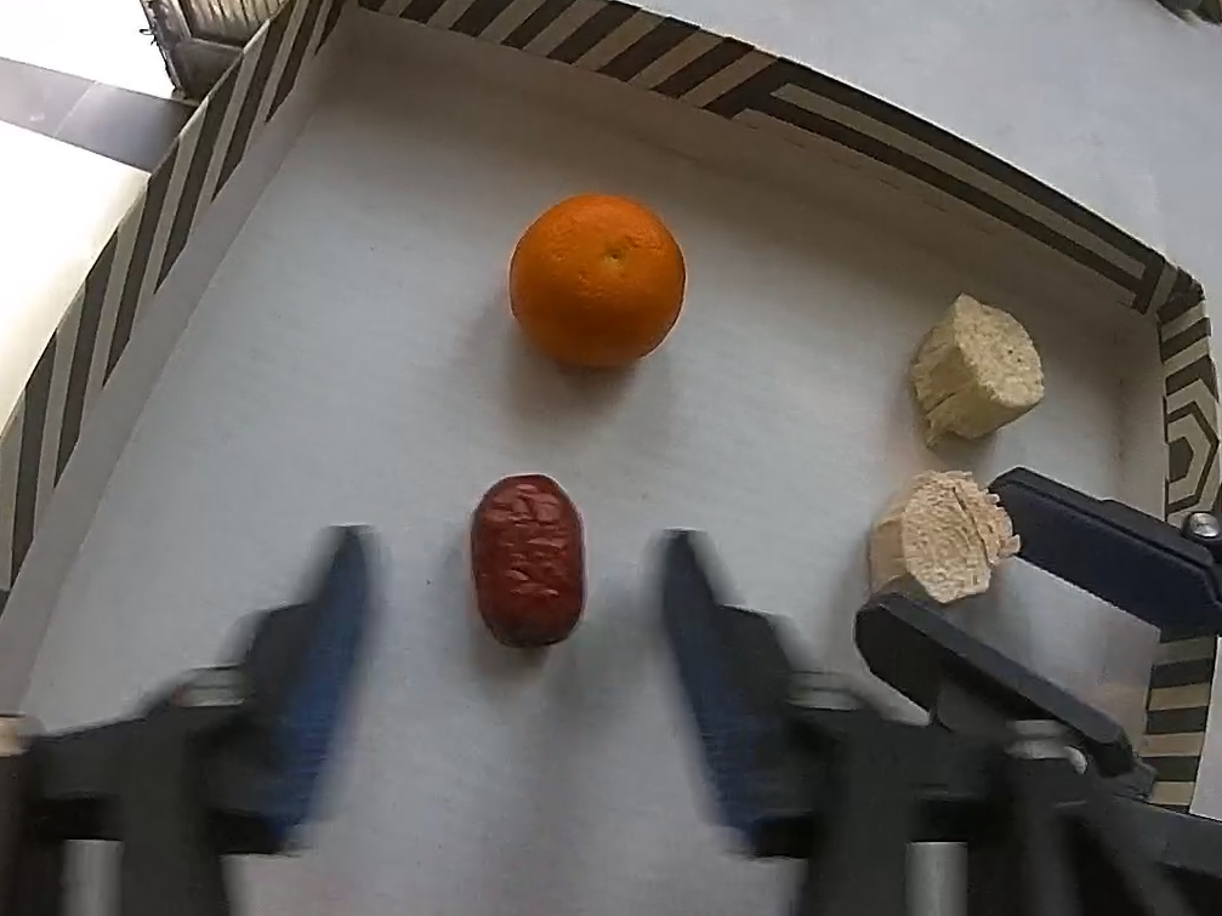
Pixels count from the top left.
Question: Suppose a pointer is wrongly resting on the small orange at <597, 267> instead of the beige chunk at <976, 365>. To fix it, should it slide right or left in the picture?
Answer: right

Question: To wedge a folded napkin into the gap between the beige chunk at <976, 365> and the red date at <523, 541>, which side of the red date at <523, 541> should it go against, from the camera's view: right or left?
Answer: right

